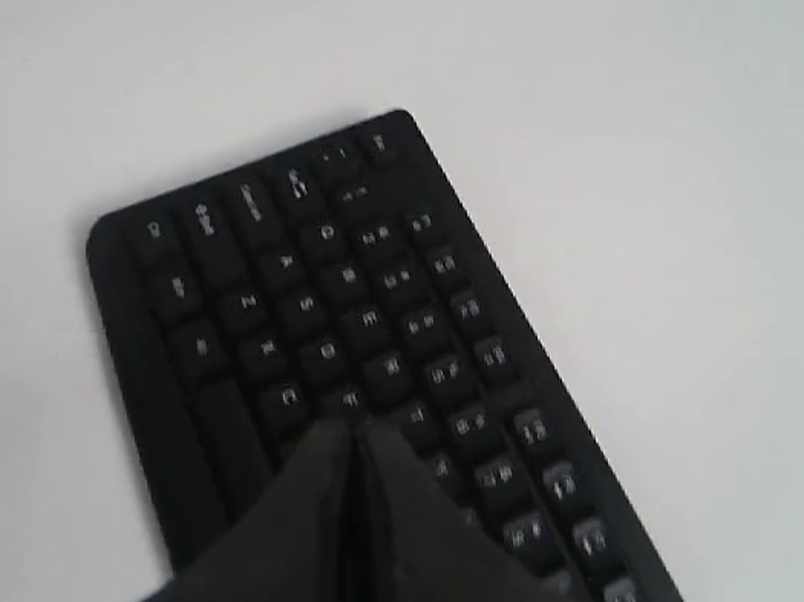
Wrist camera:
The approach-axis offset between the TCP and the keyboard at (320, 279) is 6.3 inches.
